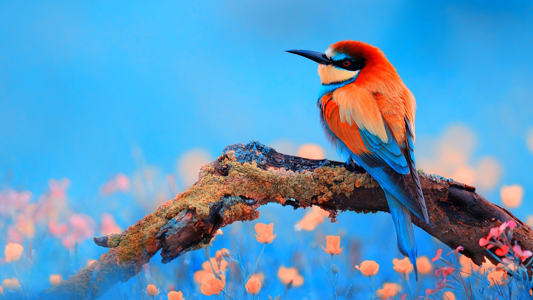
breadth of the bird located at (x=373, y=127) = 80 millimeters
